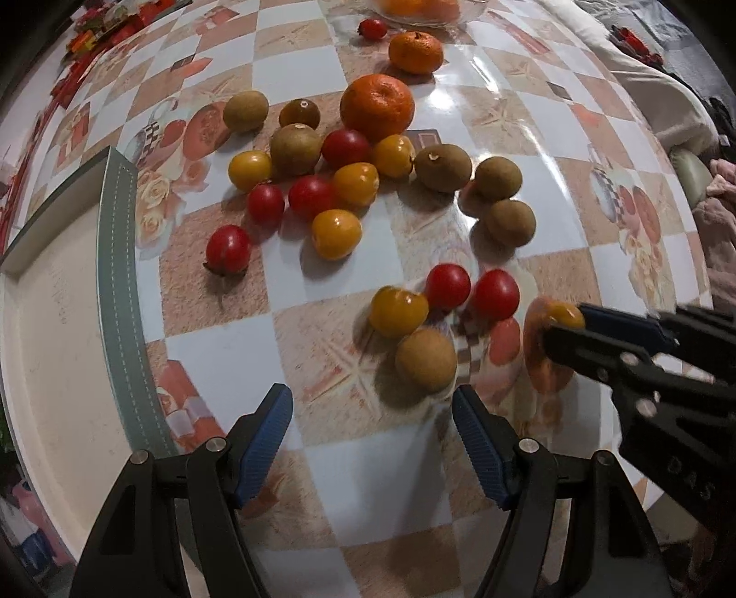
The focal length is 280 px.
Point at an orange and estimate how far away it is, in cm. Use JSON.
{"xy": [377, 106], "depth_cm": 10.7}
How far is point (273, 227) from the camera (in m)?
0.129
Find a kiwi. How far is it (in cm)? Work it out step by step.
Pixel: (425, 361)
Edge pixels: (399, 341), (455, 374)
Size in pixels = √((455 − 399)² + (374 − 341)²) = 65 px
Actual size ≈ 2.6 cm
Distance = focal length × actual size ÷ size in pixels = 280 × 2.6 ÷ 65 = 11.2 cm
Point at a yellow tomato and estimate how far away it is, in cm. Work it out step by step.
Pixel: (397, 310)
Edge pixels: (370, 306), (424, 322)
Size in pixels = √((424 − 370)² + (322 − 306)²) = 56 px
Actual size ≈ 2.3 cm
Distance = focal length × actual size ÷ size in pixels = 280 × 2.3 ÷ 56 = 11.5 cm
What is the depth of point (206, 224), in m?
0.127
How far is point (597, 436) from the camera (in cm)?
12.8
